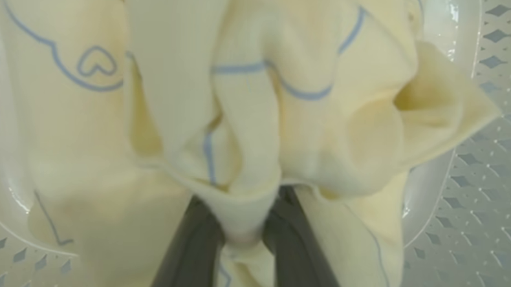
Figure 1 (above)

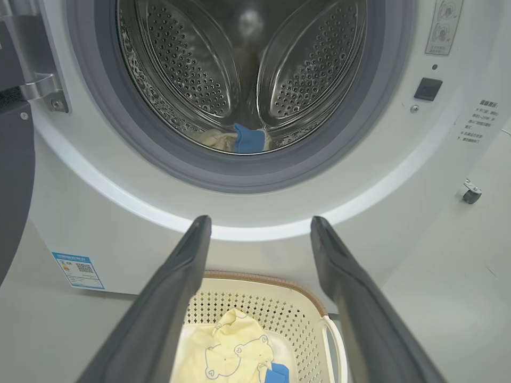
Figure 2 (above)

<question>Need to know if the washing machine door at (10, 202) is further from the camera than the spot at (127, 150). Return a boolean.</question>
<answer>False</answer>
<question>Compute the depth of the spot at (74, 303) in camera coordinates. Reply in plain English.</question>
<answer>I'd say 508 millimeters.</answer>
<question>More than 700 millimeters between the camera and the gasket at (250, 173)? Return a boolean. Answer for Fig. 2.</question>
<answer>False</answer>
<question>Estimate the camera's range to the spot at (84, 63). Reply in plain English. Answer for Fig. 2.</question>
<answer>Around 255 millimeters.</answer>
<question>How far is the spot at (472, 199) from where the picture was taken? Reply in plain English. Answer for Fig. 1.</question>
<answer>That's 208 millimeters.</answer>
